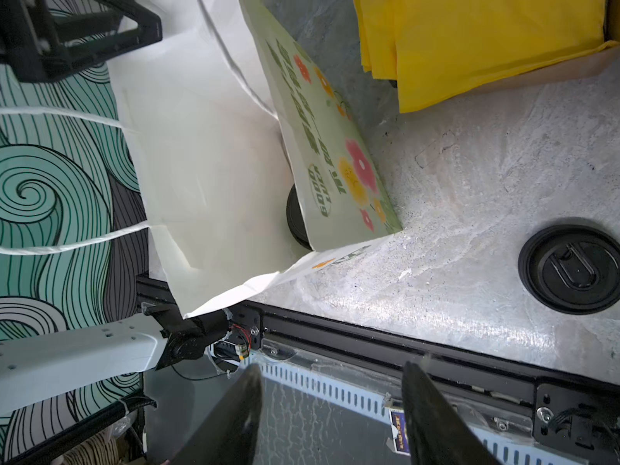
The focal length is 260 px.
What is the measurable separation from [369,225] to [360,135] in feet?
0.654

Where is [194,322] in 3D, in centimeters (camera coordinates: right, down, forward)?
(-19.4, 14.5, 46.9)

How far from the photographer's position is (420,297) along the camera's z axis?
0.353m

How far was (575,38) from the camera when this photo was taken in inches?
9.19

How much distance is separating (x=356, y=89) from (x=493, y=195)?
235mm

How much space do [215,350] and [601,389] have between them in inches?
23.10

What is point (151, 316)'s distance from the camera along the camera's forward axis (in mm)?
423

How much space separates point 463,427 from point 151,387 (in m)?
0.847

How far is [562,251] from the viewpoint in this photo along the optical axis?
9.99 inches

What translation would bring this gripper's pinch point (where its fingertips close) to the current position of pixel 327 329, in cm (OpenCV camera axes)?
(2.5, 10.0, 34.0)

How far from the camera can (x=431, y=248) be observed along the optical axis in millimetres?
342

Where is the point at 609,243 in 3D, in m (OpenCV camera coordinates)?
(0.303, 0.010, 0.239)

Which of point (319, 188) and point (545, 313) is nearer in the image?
point (319, 188)

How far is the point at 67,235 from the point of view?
598mm

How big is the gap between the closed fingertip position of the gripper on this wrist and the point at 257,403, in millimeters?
25

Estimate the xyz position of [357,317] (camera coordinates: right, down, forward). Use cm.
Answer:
(7.5, 12.4, 40.3)

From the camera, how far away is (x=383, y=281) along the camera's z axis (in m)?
0.379

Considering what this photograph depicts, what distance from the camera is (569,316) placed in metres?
0.270

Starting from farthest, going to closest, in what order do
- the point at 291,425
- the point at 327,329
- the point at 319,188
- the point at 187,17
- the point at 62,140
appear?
the point at 62,140, the point at 291,425, the point at 327,329, the point at 187,17, the point at 319,188

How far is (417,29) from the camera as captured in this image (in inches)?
10.63

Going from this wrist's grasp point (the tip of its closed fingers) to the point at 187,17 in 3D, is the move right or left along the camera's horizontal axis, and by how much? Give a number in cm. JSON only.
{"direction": "left", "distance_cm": 10.3}

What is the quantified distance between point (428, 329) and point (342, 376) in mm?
159

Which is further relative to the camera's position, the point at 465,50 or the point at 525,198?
the point at 525,198

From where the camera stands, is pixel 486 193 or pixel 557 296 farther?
pixel 486 193

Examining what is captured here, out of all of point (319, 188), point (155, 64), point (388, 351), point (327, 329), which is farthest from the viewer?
point (327, 329)

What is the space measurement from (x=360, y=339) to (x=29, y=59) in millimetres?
422

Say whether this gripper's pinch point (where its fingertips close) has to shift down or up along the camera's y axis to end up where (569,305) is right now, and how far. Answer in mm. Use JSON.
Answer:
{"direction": "down", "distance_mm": 21}
